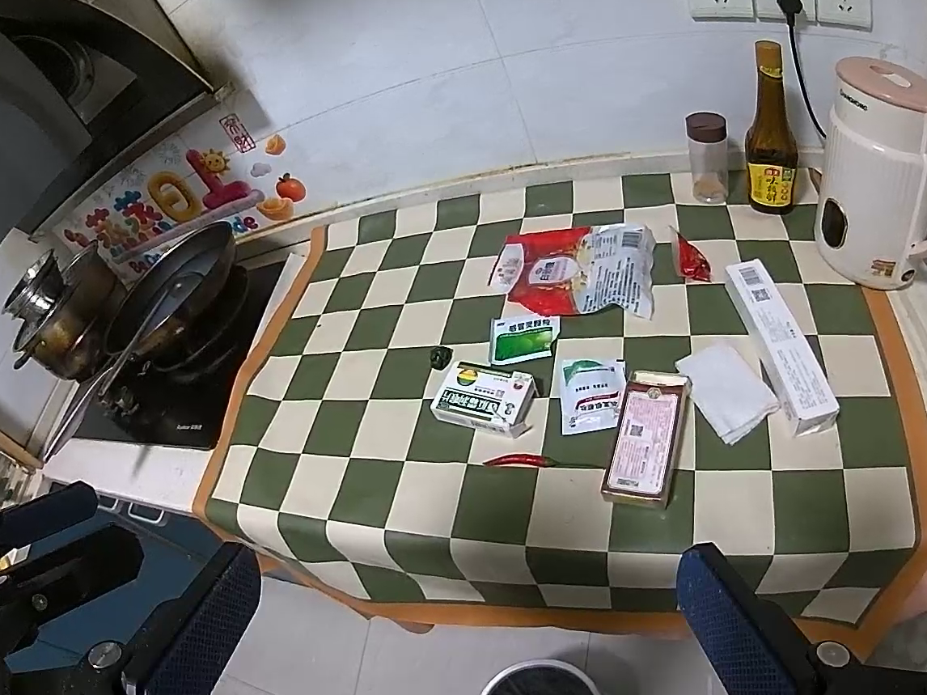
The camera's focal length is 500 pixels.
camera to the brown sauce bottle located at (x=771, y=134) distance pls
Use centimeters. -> 48.7
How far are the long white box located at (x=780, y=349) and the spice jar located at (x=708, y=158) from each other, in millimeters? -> 311
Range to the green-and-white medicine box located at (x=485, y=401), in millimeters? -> 534
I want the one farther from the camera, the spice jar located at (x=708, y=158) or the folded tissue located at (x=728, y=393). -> spice jar
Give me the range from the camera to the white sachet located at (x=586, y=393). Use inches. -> 20.3
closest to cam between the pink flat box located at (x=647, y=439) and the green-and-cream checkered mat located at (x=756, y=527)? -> green-and-cream checkered mat
